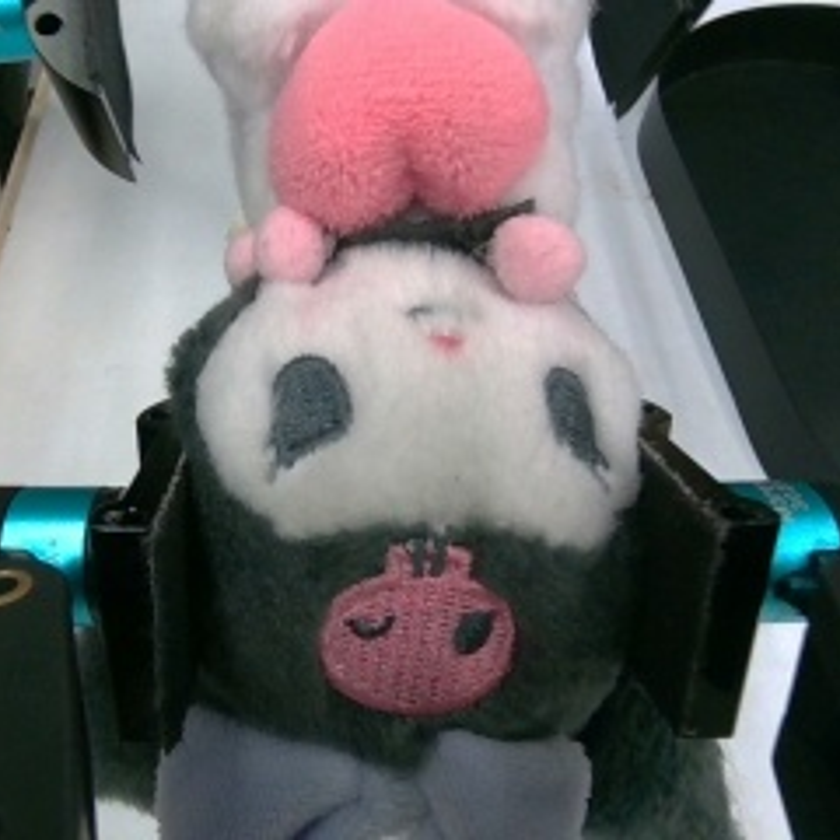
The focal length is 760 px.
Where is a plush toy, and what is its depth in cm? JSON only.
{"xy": [400, 582], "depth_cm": 6.1}
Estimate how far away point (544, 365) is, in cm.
6.7
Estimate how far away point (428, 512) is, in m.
0.061
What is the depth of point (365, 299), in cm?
6.8
